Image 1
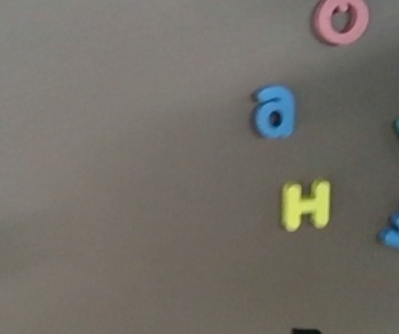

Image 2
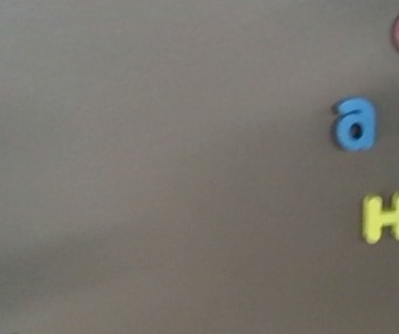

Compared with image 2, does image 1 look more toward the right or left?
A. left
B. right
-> B
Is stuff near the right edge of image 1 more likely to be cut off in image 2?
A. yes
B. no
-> A
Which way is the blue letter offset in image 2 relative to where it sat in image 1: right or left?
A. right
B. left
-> A
